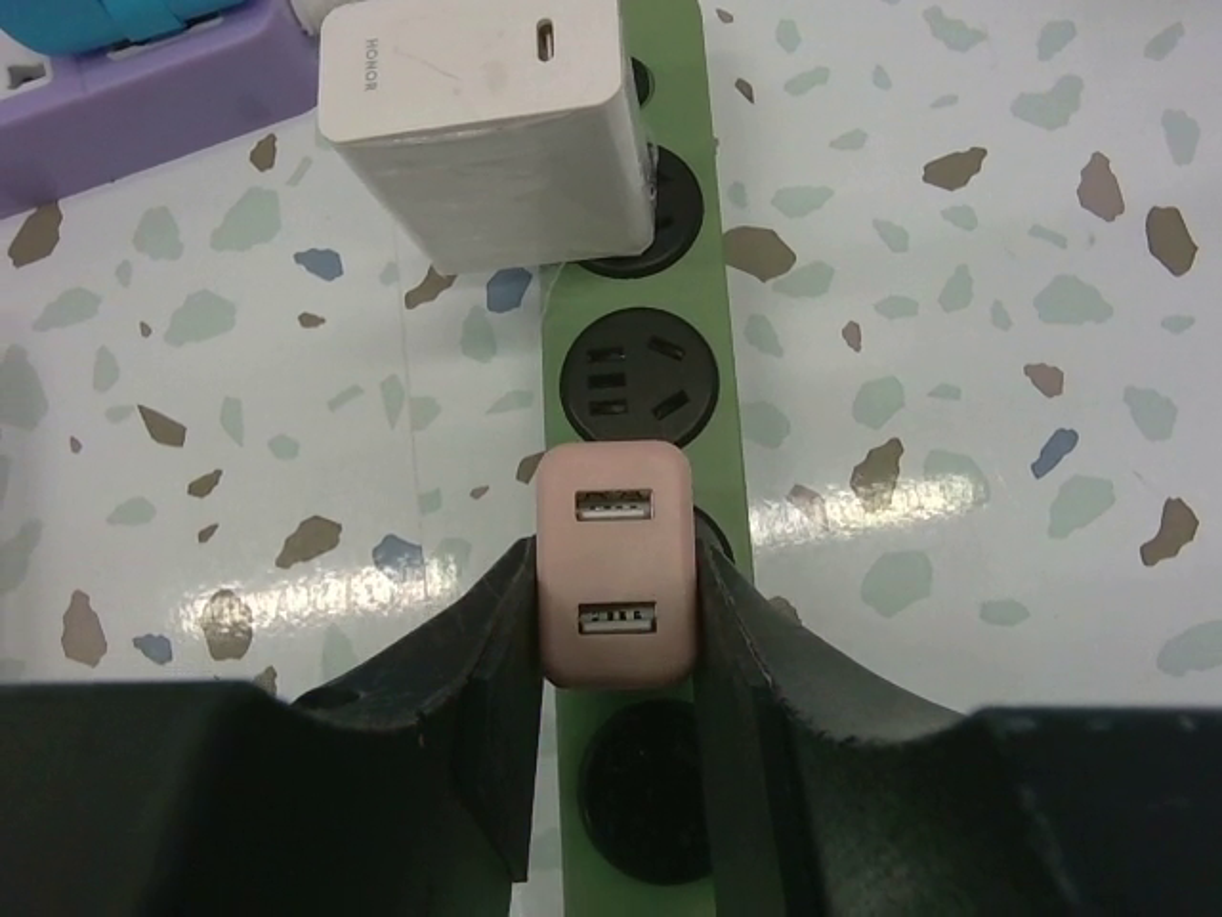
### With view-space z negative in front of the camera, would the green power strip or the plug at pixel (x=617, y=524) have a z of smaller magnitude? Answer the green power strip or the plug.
the plug

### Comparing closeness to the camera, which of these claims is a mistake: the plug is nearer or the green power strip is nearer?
the green power strip is nearer

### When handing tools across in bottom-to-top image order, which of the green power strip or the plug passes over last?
the green power strip

